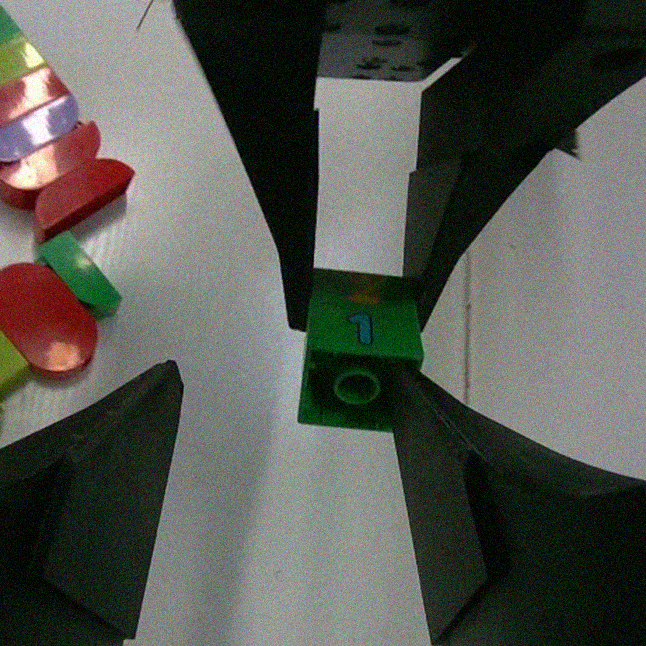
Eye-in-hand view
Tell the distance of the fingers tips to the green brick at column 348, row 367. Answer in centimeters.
1.8 centimetres
